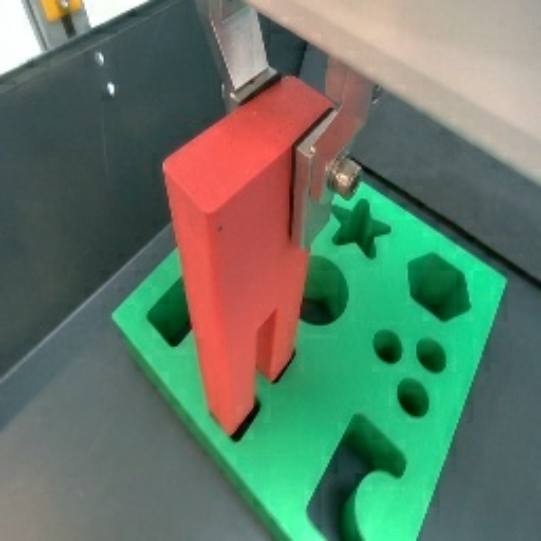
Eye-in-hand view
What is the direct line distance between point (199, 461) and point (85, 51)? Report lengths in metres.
0.256 metres

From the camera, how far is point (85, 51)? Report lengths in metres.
0.258 metres

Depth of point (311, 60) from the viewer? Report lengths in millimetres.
424 millimetres

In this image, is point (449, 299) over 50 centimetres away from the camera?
nope

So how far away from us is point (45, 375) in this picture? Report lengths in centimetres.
27.9 centimetres

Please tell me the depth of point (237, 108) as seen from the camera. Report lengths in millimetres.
120 millimetres

